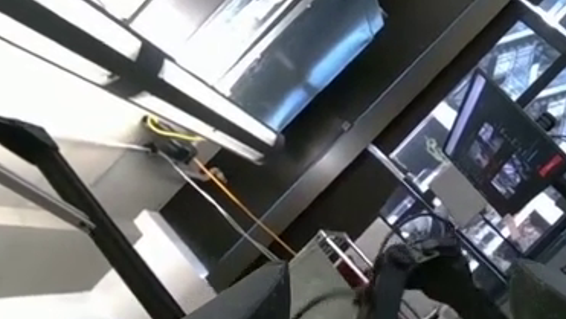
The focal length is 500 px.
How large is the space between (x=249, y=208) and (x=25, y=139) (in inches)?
109.04

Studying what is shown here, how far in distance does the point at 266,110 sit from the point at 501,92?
2.29 metres

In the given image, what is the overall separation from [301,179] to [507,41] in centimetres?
178.6

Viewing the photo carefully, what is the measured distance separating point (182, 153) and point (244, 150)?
113.3cm

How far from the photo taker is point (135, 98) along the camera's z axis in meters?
1.85

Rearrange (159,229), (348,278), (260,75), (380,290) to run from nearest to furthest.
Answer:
(380,290), (348,278), (260,75), (159,229)

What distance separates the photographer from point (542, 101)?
10.856 ft

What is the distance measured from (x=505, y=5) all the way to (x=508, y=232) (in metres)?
1.62

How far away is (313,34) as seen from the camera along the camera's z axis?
3082 mm

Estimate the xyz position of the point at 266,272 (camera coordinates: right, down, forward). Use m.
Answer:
(-0.003, 0.023, 0.099)

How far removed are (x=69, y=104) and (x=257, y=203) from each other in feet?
4.54

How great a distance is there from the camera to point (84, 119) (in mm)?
2927

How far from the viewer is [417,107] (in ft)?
11.41

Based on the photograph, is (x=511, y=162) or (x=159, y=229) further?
(x=159, y=229)

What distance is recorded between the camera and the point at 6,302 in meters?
3.43

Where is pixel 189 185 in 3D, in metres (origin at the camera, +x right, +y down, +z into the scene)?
(-0.678, 0.200, 3.842)

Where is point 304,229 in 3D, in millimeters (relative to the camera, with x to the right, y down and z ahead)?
(161, 503, 3538)

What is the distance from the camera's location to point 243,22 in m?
2.62

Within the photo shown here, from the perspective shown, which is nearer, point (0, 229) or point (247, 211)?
point (0, 229)

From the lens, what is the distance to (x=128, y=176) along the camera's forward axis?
359.2 cm

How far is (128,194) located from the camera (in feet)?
12.18

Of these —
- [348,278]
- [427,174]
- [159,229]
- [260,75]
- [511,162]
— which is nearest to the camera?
[511,162]
